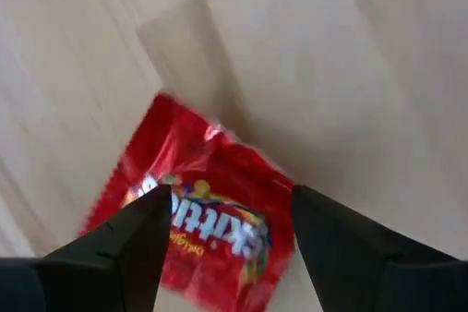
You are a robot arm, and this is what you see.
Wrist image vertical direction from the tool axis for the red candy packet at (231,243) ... Down.
